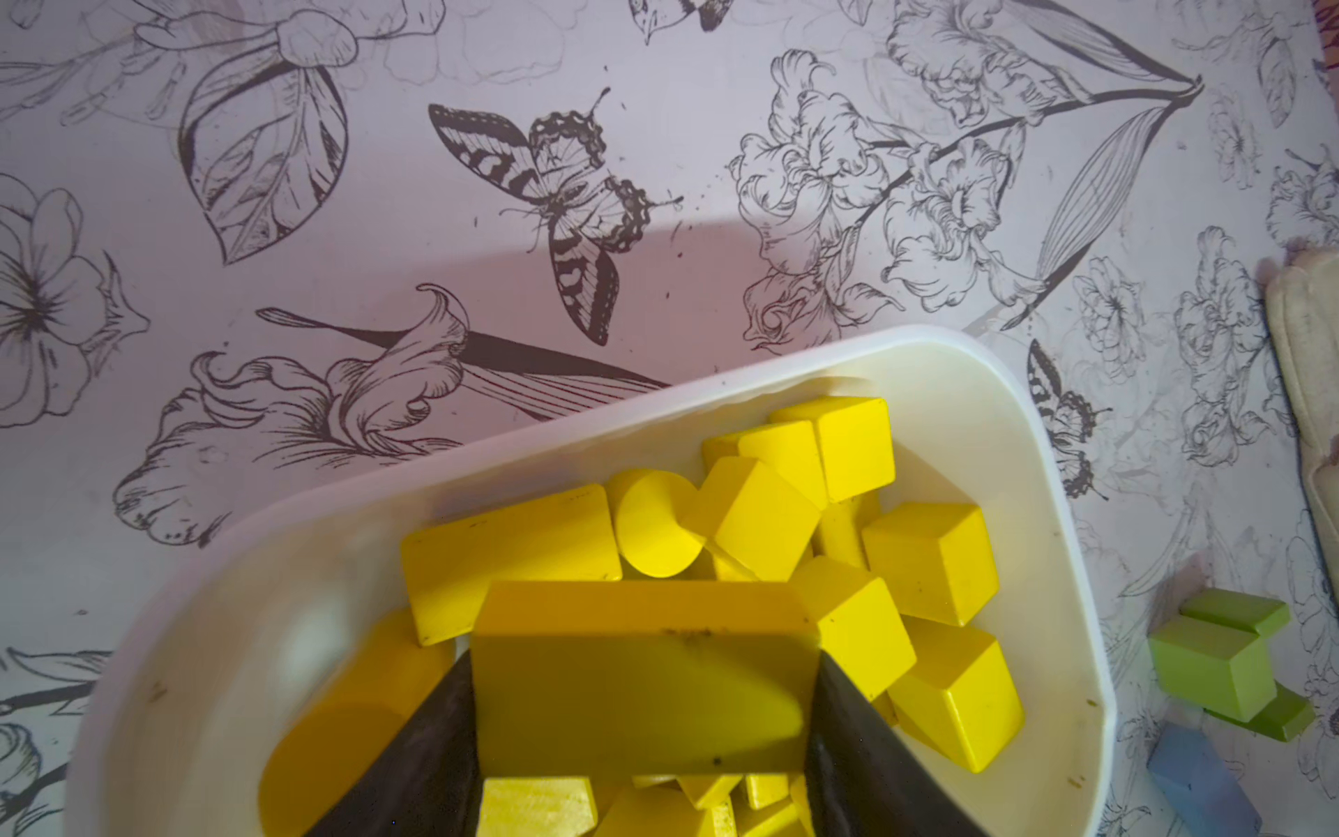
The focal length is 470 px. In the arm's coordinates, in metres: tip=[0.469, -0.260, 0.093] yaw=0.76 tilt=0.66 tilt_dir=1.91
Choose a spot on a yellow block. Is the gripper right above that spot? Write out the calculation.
Yellow block: pixel (637, 696)
Spot straight below the gripper: (647, 676)
Offset right in the image ≈ -0.006 m
Offset up in the image ≈ 0.003 m
Image right, in the arm's axes = (cos(yaw), sin(yaw)) = (cos(0.76), sin(0.76)) = (0.725, 0.689)
Image up, in the arm's axes = (-sin(yaw), cos(yaw)) = (-0.689, 0.725)
Move = offset right × image right + offset up × image up = -0.006 × (0.725, 0.689) + 0.003 × (-0.689, 0.725) = (-0.006, -0.002) m
Goal = tip + move = (0.469, -0.260) + (-0.006, -0.002) = (0.463, -0.262) m
Length of the move = √((-0.006)² + (-0.002)²) = 0.006 m
Lined up (within 0.02 m)? 0.006 < 0.02, so yes
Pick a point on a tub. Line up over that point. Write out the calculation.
Tub: pixel (978, 405)
Spot straight below the gripper: (647, 676)
Offset right in the image ≈ 0.117 m
Offset up in the image ≈ 0.058 m
Image right, in the arm's axes = (cos(yaw), sin(yaw)) = (cos(0.76), sin(0.76)) = (0.725, 0.689)
Image up, in the arm's axes = (-sin(yaw), cos(yaw)) = (-0.689, 0.725)
Move = offset right × image right + offset up × image up = 0.117 × (0.725, 0.689) + 0.058 × (-0.689, 0.725) = (0.045, 0.123) m
Goal = tip + move = (0.469, -0.260) + (0.045, 0.123) = (0.514, -0.137) m
Length of the move = √(0.045² + 0.123²) = 0.131 m
Lined up to begin with (within 0.02 m)? 0.131 ≥ 0.02, so no
